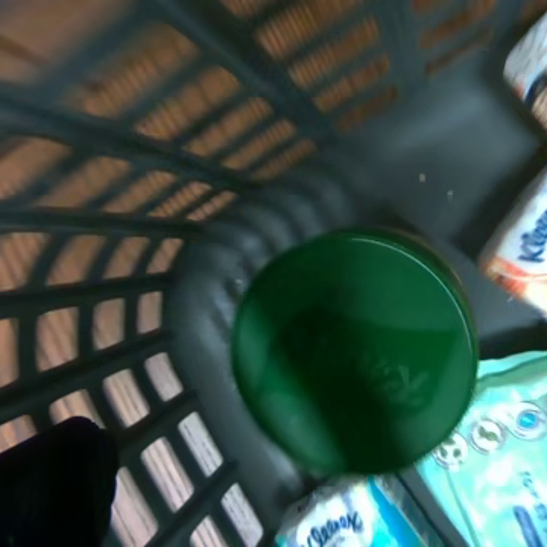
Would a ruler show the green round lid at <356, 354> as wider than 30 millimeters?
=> yes
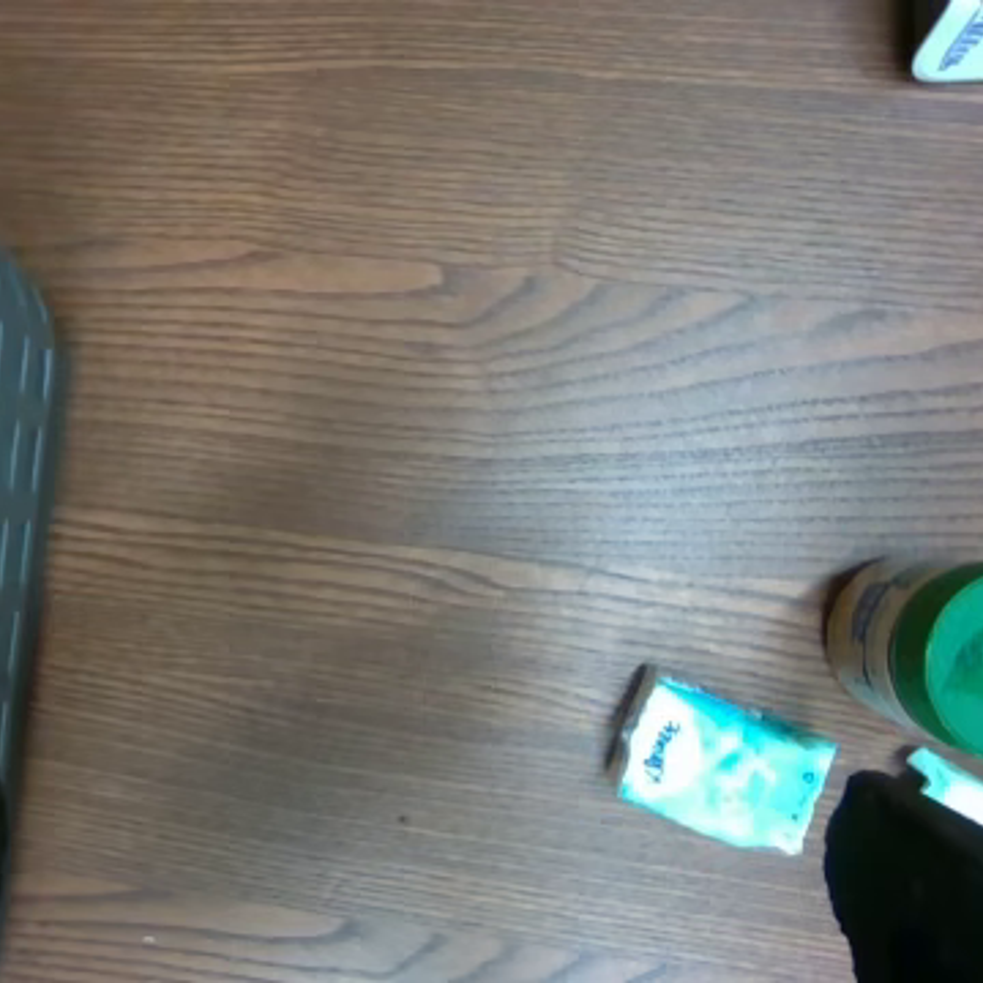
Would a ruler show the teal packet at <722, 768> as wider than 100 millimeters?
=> no
